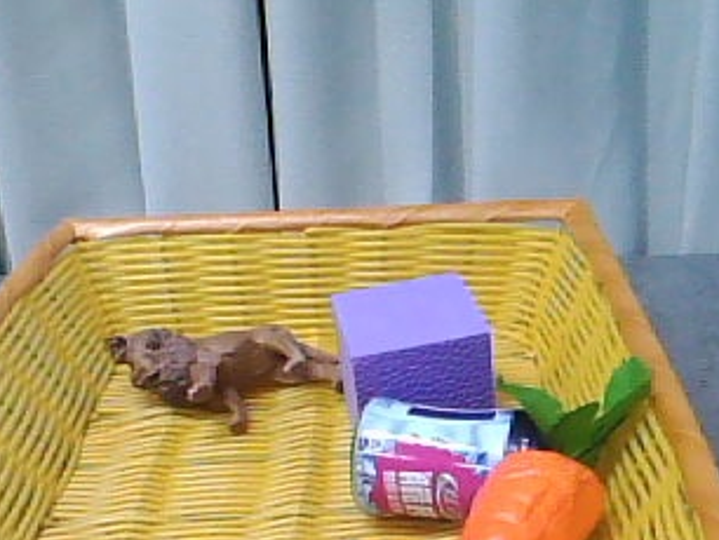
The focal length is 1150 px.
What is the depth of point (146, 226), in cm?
61.0
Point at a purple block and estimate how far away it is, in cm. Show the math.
Position in the image: (414, 339)
Endpoints: (342, 359), (491, 338)
Size in pixels = √((491 − 342)² + (359 − 338)²) = 150 px
Actual size ≈ 6.2 cm
Depth = focal length × actual size ÷ size in pixels = 1150 × 6.2 ÷ 150 = 47.5 cm
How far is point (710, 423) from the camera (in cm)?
54.3
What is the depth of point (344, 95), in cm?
71.8
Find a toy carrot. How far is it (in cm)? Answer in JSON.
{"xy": [539, 503], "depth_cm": 38.2}
